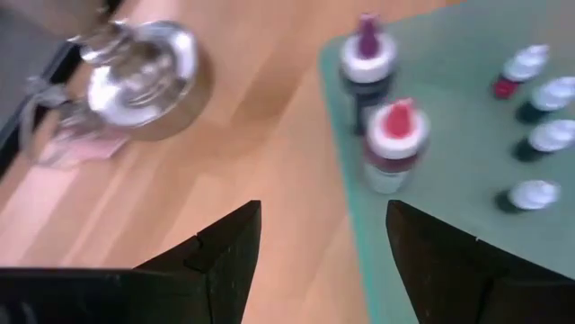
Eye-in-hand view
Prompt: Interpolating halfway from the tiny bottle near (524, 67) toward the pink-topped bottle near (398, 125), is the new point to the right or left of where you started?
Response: left

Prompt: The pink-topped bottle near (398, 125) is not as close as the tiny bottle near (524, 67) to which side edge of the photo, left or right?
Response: right

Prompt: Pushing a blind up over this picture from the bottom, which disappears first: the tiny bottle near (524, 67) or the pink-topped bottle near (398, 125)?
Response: the pink-topped bottle

